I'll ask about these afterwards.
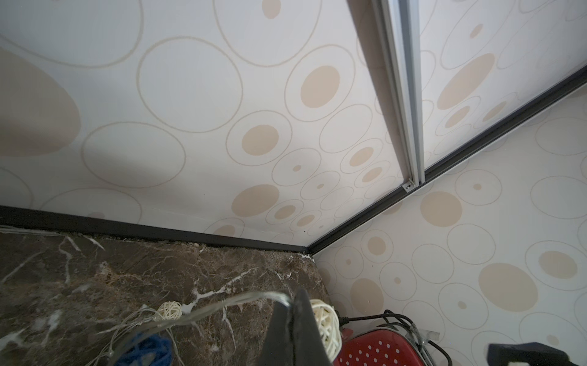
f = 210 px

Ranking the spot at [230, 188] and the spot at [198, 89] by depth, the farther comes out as the spot at [230, 188].
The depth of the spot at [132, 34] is 7in.
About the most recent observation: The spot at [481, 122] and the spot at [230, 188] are 27in apart.
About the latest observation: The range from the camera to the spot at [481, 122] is 22in.
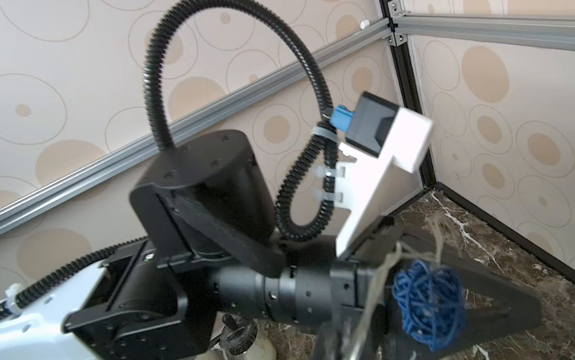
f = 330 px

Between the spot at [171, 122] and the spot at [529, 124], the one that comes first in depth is the spot at [529, 124].
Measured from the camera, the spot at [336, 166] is 8in away.
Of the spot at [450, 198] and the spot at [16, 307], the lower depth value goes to the spot at [16, 307].
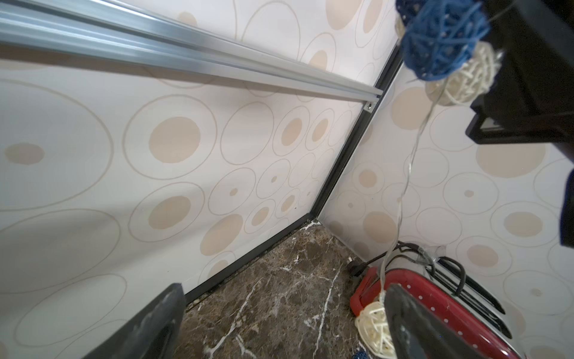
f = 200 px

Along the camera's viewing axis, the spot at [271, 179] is 18in out.
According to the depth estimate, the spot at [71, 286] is 9in from the camera.
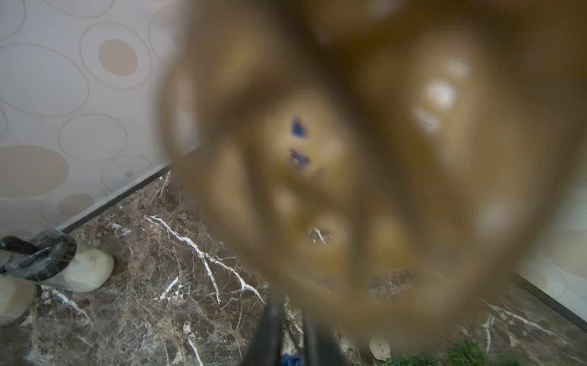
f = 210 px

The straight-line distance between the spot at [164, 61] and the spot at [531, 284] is 34in.
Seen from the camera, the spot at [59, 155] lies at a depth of 15in.
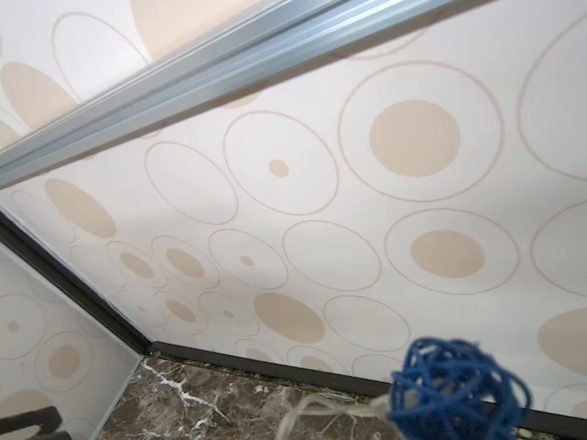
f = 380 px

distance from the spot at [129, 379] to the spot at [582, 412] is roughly 30in
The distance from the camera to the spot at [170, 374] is 26in.
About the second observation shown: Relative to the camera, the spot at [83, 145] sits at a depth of 24in.
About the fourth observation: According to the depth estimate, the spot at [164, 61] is 17in from the camera.
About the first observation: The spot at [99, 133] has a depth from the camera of 9in.
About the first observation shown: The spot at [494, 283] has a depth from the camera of 21in.
